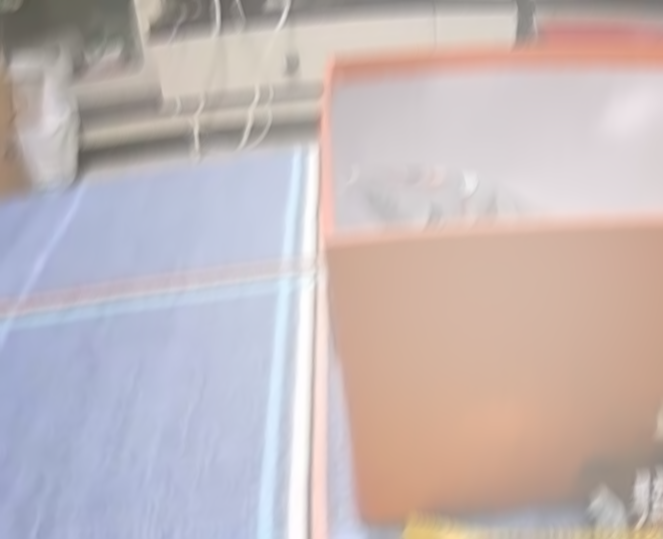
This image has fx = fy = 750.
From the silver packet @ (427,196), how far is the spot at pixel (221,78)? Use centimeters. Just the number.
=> 130.7
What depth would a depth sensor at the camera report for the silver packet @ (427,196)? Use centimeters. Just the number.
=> 25.8
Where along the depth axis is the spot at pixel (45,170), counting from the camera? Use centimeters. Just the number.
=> 146.4
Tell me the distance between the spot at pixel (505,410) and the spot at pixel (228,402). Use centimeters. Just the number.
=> 12.6
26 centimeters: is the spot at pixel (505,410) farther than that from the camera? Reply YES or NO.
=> NO.
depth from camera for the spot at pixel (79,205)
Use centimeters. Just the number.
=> 46.7
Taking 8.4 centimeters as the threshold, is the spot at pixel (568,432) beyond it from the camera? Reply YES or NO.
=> YES.
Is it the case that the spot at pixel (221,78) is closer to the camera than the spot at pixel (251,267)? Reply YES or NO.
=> NO.
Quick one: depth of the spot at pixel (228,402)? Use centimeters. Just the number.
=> 28.6
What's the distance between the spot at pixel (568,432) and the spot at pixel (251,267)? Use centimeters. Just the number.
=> 20.7
